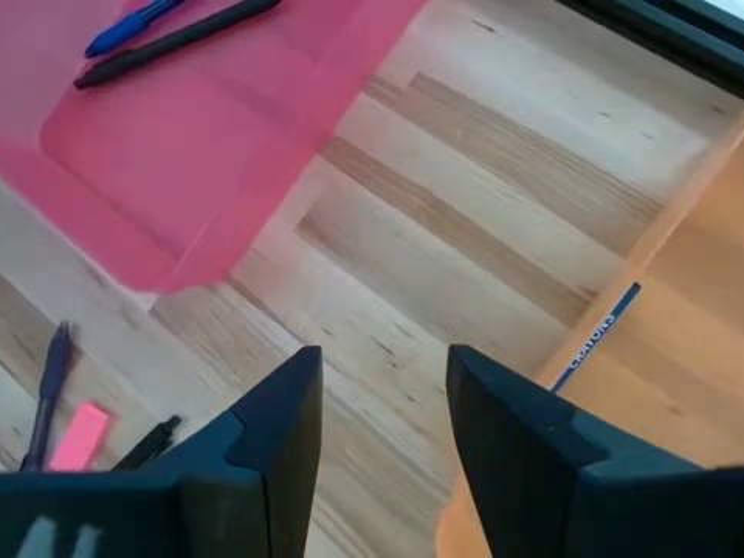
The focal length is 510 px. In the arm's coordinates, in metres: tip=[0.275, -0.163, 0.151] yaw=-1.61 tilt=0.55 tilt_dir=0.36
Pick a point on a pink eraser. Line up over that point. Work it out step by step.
Pink eraser: pixel (82, 439)
Where the gripper would land: (433, 358)
Offset right in the image: about -0.204 m
Offset up in the image: about -0.049 m
Image right, in the arm's axes = (cos(yaw), sin(yaw)) = (cos(-1.61), sin(-1.61)) = (-0.039, -0.999)
Image up, in the arm's axes = (-sin(yaw), cos(yaw)) = (0.999, -0.039)
Move = offset right * image right + offset up * image up = -0.204 * (-0.039, -0.999) + (-0.049) * (0.999, -0.039) = (-0.041, 0.206) m
Goal = tip + move = (0.275, -0.163) + (-0.041, 0.206) = (0.234, 0.043) m
Distance to move = sqrt((-0.041)^2 + 0.206^2) = 0.210 m
Already lined up (within 0.02 m)? 0.210 >= 0.02, so no
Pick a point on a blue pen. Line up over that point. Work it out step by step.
Blue pen: pixel (132, 25)
Where the gripper would land: (433, 358)
Offset right in the image: about -0.177 m
Offset up in the image: about 0.203 m
Image right, in the arm's axes = (cos(yaw), sin(yaw)) = (cos(-1.61), sin(-1.61)) = (-0.039, -0.999)
Image up, in the arm's axes = (-sin(yaw), cos(yaw)) = (0.999, -0.039)
Move = offset right * image right + offset up * image up = -0.177 * (-0.039, -0.999) + 0.203 * (0.999, -0.039) = (0.210, 0.169) m
Goal = tip + move = (0.275, -0.163) + (0.210, 0.169) = (0.485, 0.006) m
Distance to move = sqrt(0.210^2 + 0.169^2) = 0.270 m
Already lined up (within 0.02 m)? 0.270 >= 0.02, so no
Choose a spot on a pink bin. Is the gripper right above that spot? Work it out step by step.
Pink bin: pixel (155, 160)
Where the gripper would land: (433, 358)
Offset right in the image: about -0.163 m
Offset up in the image: about 0.119 m
Image right, in the arm's axes = (cos(yaw), sin(yaw)) = (cos(-1.61), sin(-1.61)) = (-0.039, -0.999)
Image up, in the arm's axes = (-sin(yaw), cos(yaw)) = (0.999, -0.039)
Move = offset right * image right + offset up * image up = -0.163 * (-0.039, -0.999) + 0.119 * (0.999, -0.039) = (0.125, 0.158) m
Goal = tip + move = (0.275, -0.163) + (0.125, 0.158) = (0.400, -0.005) m
Distance to move = sqrt(0.125^2 + 0.158^2) = 0.201 m
Lined up (within 0.02 m)? 0.201 >= 0.02, so no
